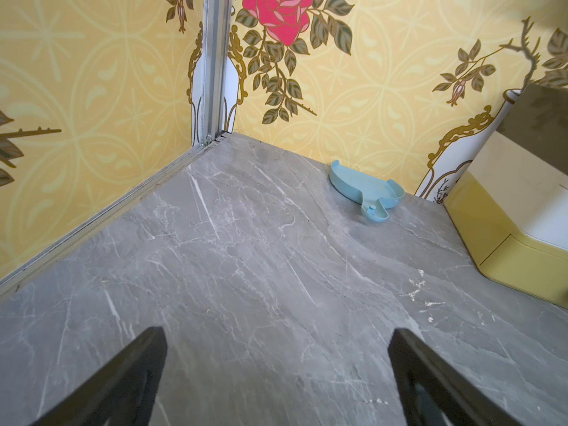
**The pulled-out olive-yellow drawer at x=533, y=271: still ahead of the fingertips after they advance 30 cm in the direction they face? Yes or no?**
no

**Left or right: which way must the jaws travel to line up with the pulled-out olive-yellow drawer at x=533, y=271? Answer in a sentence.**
Aligning the TCP with the pulled-out olive-yellow drawer at x=533, y=271 requires a shift to the right.

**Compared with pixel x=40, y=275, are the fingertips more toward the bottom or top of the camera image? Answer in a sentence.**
The fingertips are closer to the bottom edge than pixel x=40, y=275.

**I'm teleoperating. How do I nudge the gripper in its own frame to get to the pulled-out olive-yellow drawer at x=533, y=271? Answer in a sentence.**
Using the gripper's own axes, the move from the fingertips to the pulled-out olive-yellow drawer at x=533, y=271 is 32.4 cm to the right, 11.4 cm down and 16.8 cm forward.

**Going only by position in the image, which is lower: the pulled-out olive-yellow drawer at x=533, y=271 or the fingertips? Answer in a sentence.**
In the image, the fingertips appear lower than the pulled-out olive-yellow drawer at x=533, y=271.

